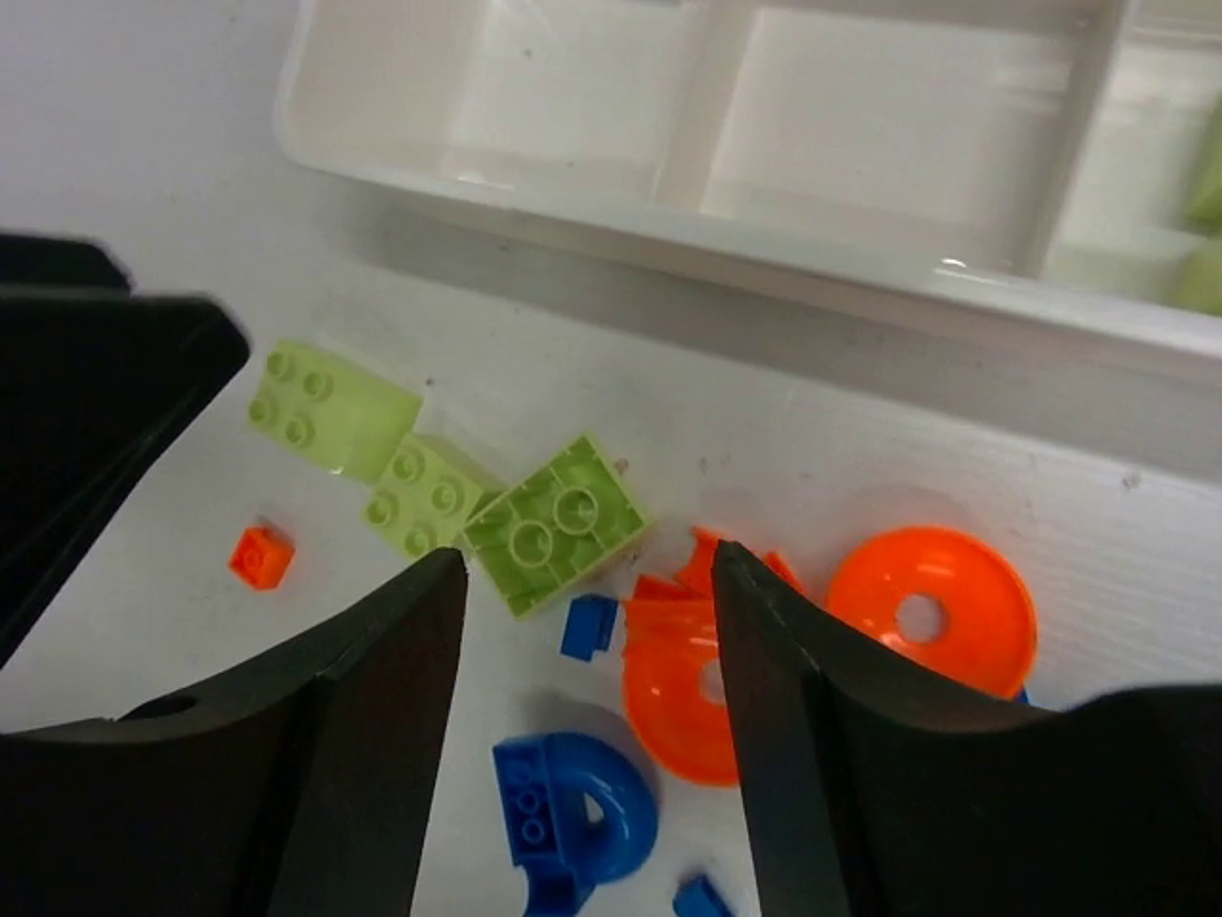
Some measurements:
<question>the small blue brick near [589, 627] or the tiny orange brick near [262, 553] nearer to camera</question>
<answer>The small blue brick.</answer>
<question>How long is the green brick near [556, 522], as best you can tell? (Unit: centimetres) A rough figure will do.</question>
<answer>5 cm.</answer>
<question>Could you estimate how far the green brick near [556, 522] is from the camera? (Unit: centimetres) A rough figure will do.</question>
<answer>20 cm.</answer>
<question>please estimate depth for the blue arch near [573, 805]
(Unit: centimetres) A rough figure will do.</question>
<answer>21 cm.</answer>
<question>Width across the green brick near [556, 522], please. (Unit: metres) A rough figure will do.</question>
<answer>0.03 m.</answer>
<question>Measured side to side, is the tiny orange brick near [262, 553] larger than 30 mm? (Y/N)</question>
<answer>N.</answer>
